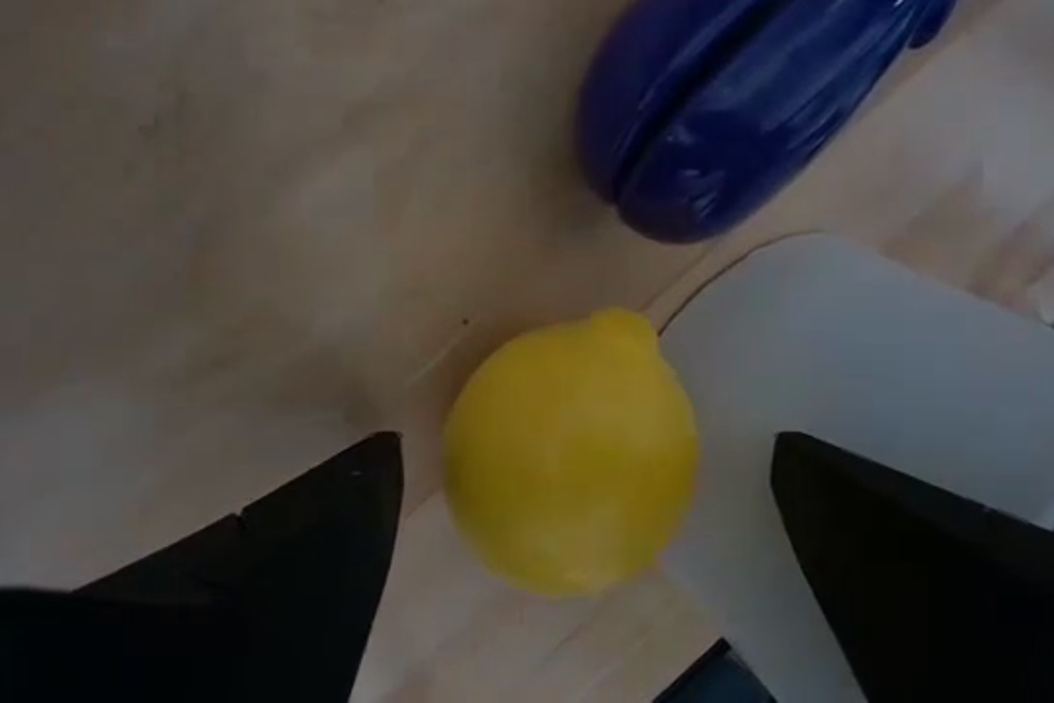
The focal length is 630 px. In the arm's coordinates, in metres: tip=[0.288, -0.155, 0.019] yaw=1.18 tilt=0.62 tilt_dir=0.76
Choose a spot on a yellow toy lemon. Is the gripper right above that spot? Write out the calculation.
Yellow toy lemon: pixel (567, 487)
Where the gripper would land: (591, 467)
Offset right in the picture ~ -0.011 m
Offset up in the picture ~ 0.008 m (measured in the arm's xy plane; from this camera angle, the point appears below the landing spot)
Picture right, in the arm's axes = (cos(yaw), sin(yaw)) = (cos(1.18), sin(1.18)) = (0.381, 0.925)
Picture up, in the arm's axes = (-sin(yaw), cos(yaw)) = (-0.925, 0.381)
Move = offset right * picture right + offset up * picture up = -0.011 * (0.381, 0.925) + 0.008 * (-0.925, 0.381) = (-0.012, -0.007) m
Target = tip + move = (0.288, -0.155) + (-0.012, -0.007) = (0.276, -0.162) m
Length of the move = sqrt((-0.012)**2 + (-0.007)**2) = 0.014 m
Lined up (within 0.02 m)? 0.014 < 0.02, so yes
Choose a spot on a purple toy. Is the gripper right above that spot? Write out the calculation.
Purple toy: pixel (742, 98)
Where the gripper would land: (591, 467)
Offset right in the picture ~ 0.016 m
Offset up in the picture ~ 0.060 m
Picture right, in the arm's axes = (cos(yaw), sin(yaw)) = (cos(1.18), sin(1.18)) = (0.381, 0.925)
Picture up, in the arm's axes = (-sin(yaw), cos(yaw)) = (-0.925, 0.381)
Move = offset right * picture right + offset up * picture up = 0.016 * (0.381, 0.925) + 0.060 * (-0.925, 0.381) = (-0.049, 0.038) m
Target = tip + move = (0.288, -0.155) + (-0.049, 0.038) = (0.239, -0.117) m
Length of the move = sqrt((-0.049)**2 + 0.038**2) = 0.062 m
Lined up (within 0.02 m)? 0.062 >= 0.02, so no
